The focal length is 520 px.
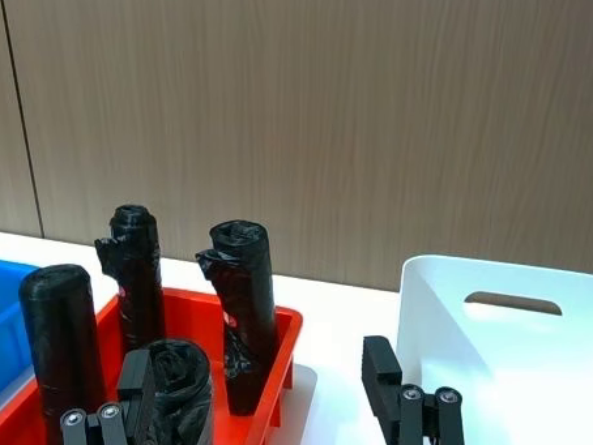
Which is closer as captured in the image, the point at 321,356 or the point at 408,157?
the point at 321,356

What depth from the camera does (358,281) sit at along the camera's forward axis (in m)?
0.647

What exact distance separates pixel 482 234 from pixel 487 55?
7.58 inches

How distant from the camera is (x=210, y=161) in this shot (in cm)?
62.3

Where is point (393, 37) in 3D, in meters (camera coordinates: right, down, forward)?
(0.098, -0.189, 0.524)

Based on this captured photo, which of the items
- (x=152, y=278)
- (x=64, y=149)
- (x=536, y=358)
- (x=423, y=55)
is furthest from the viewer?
(x=64, y=149)

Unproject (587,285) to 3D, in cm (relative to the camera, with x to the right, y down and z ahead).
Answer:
(23.9, 5.1, 45.2)

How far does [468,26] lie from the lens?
0.507 meters

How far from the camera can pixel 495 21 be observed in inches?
19.69

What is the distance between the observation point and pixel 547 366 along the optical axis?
48.2 cm

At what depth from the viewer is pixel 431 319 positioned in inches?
19.28

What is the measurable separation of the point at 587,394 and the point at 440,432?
410 millimetres

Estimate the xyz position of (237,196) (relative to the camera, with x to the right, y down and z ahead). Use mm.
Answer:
(-74, -33, 635)

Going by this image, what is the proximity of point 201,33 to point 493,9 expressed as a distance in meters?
0.300

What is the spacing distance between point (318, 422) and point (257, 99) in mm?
343

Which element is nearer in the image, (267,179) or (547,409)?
(547,409)

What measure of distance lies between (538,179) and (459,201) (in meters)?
0.080

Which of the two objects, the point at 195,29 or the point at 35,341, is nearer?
the point at 35,341

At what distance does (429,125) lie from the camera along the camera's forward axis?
55.3 centimetres

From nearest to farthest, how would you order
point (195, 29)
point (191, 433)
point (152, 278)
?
point (191, 433)
point (152, 278)
point (195, 29)

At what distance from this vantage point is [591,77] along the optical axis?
0.504 metres

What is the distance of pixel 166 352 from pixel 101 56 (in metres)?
0.464

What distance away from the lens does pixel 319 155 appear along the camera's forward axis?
1.942ft
